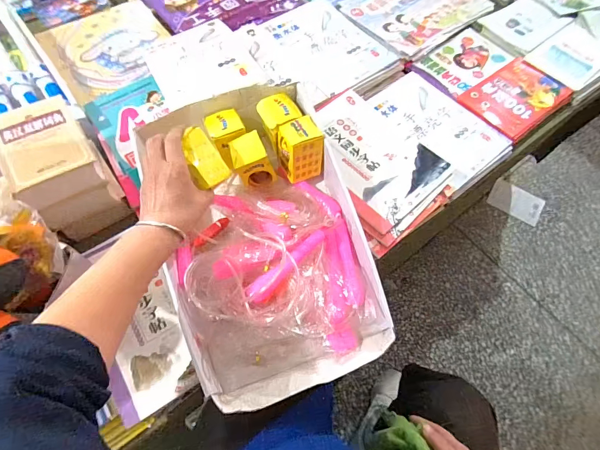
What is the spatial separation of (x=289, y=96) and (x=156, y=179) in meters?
0.251

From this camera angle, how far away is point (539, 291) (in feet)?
3.664

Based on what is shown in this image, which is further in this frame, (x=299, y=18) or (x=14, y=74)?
(x=299, y=18)

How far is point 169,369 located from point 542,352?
1058 millimetres

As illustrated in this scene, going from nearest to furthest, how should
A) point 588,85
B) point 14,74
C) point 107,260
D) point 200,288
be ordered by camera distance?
point 107,260 → point 200,288 → point 14,74 → point 588,85

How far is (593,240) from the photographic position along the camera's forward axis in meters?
1.192

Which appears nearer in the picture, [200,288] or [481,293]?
[200,288]

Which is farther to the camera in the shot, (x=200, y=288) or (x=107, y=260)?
(x=200, y=288)

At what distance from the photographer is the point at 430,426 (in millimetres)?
493

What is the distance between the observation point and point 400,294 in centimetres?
111.9

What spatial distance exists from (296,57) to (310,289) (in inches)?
19.43

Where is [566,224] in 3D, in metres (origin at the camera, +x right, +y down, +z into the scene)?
(0.902, -0.001, 1.213)

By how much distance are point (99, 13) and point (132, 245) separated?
0.748 meters

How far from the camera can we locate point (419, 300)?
1108 mm

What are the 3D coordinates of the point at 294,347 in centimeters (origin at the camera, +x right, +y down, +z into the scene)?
(-0.7, 16.6, 48.5)

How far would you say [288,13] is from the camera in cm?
79.8

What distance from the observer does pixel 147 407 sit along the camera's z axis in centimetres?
45.0

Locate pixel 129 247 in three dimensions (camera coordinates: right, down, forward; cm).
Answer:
(-17.0, 2.2, 35.6)

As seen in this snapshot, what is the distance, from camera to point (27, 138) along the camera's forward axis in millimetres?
506

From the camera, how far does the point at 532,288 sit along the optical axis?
1.119 metres

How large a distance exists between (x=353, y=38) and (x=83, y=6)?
631mm

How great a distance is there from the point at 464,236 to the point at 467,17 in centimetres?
66.6

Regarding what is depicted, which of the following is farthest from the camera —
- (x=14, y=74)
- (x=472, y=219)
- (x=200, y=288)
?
(x=472, y=219)
